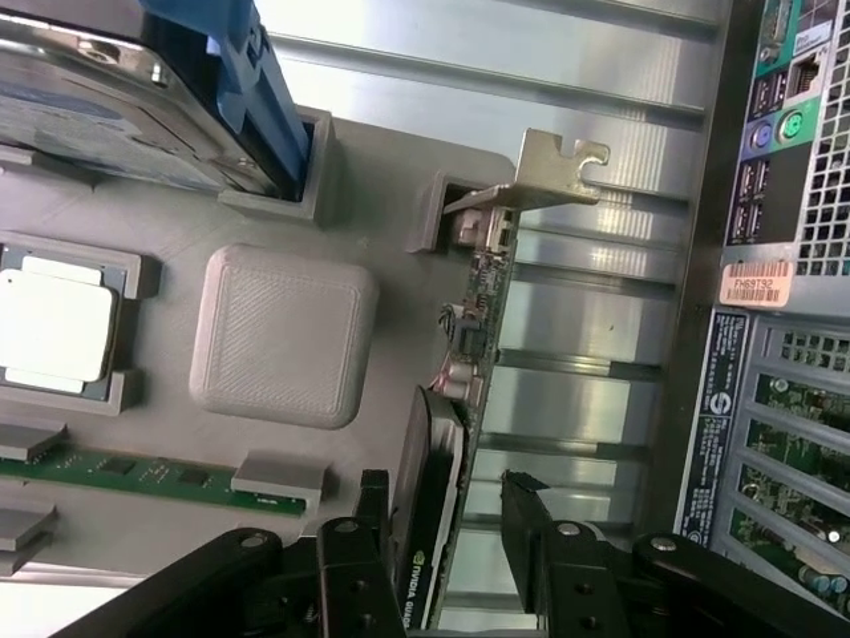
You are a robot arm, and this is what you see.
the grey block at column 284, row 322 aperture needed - 1.1 in
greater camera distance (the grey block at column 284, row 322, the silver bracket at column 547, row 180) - the silver bracket
